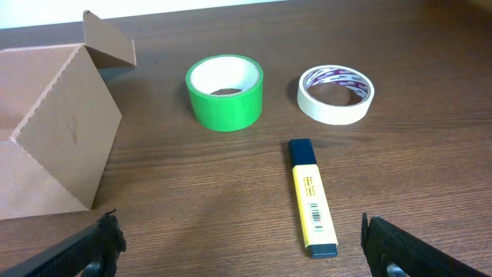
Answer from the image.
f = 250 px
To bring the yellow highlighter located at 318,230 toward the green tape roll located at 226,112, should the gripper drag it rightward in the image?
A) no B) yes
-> A)
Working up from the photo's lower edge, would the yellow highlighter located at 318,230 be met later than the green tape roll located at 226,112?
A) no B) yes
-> A)
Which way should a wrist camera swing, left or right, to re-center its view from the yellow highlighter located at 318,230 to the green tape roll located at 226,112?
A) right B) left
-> B)
